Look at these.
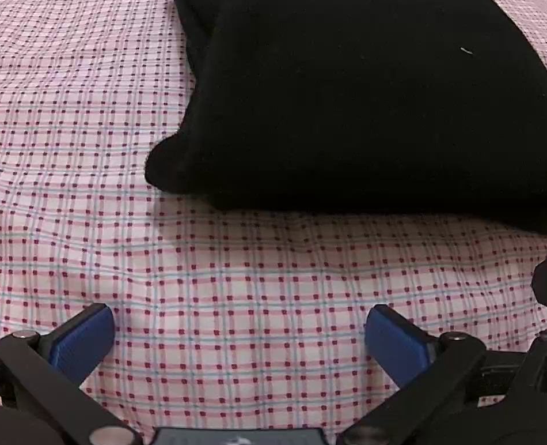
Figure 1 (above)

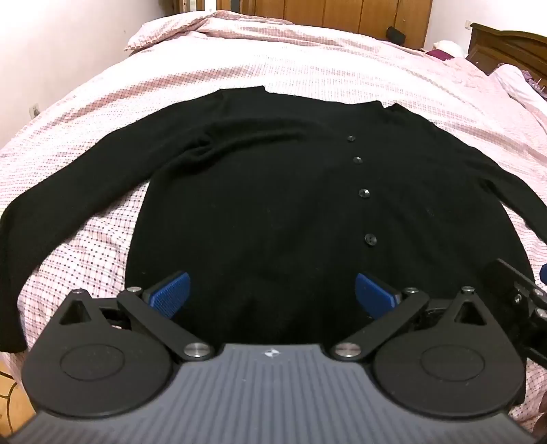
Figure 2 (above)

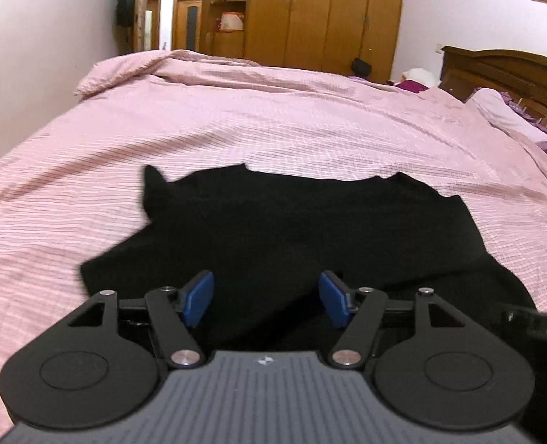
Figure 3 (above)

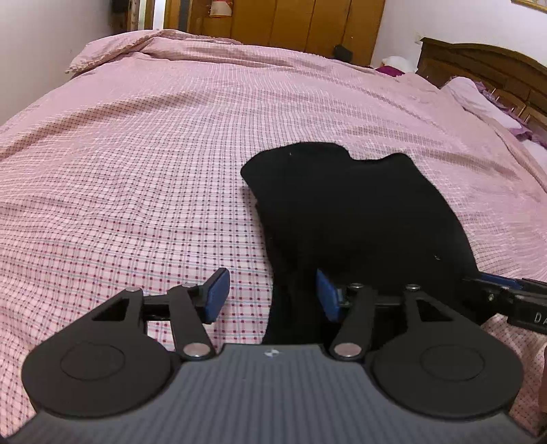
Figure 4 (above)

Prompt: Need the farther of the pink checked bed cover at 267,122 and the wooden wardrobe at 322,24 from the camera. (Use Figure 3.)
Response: the wooden wardrobe

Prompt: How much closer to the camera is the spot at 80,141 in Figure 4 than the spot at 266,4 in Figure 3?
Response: 196.2 cm

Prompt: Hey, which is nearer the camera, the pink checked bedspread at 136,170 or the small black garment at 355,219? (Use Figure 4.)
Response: the small black garment

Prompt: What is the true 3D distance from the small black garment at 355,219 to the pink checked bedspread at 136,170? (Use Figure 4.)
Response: 24.1 cm

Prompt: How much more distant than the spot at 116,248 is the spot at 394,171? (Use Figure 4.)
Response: 9.2 cm

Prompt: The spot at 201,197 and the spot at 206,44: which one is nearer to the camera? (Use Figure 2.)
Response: the spot at 201,197

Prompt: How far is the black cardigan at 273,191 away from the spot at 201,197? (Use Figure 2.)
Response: 7.1 cm

